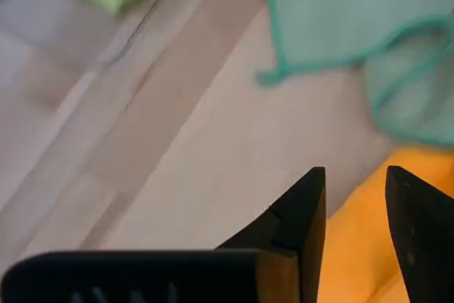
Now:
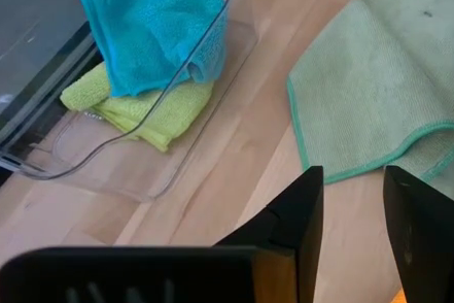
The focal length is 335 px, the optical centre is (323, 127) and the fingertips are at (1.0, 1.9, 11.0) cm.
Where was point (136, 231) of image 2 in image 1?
[81, 100]
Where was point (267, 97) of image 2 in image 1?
out of view
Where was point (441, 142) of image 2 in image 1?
[428, 40]
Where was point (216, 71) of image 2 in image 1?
out of view
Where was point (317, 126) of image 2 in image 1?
[296, 11]
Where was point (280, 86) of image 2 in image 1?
out of view
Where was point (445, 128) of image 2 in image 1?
[437, 23]
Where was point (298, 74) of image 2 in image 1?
out of view
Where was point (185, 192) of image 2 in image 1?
[138, 67]
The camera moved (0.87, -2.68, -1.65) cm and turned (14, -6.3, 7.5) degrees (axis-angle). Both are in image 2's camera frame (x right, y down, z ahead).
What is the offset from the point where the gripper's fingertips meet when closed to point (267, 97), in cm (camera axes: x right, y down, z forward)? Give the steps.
Same point in image 1: out of view, so can't triangulate
Depth ≈ 34.8 cm
Right of the camera = (x − centre x) × depth ÷ focal length = (267 − 323) × 34.8 ÷ 335 = -5.8 cm
Down from the camera = (y − centre y) × depth ÷ focal length = (97 − 127) × 34.8 ÷ 335 = -3.1 cm
Offset = (right, down, depth) − fingertips = (-5.8, -3.1, 34.8) − (1.0, 1.9, 11.0) = (-6.8, -5.0, 23.8) cm
Between the fingers? no
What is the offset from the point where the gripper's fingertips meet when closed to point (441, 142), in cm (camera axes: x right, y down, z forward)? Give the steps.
Same point in image 1: (428, 40)
Lens distortion: small
With the camera's turn undone = (428, 40) rotated by (-14, 6.3, -7.5) degrees = (458, 107)
Shift in y = 107 − 142 = -35 px
Pixels from centre = 107 − 127 = -20 px
Depth = (focal length × move down − pixels from centre × move ahead) ÷ shift = (335 × (-2.68) − (-20) × (-1.65)) ÷ (-35) = (-897.8 − 33) ÷ (-35) = -930.8 ÷ (-35) = 26.6 cm
Right of the camera = (x − centre x) × depth ÷ focal length = (441 − 323) × 26.6 ÷ 335 = 9.4 cm
Down from the camera = (y − centre y) × depth ÷ focal length = (142 − 127) × 26.6 ÷ 335 = 1.2 cm
Offset = (right, down, depth) − fingertips = (9.4, 1.2, 26.6) − (1.0, 1.9, 11.0) = (8.4, -0.7, 15.6) cm
Between the fingers? no
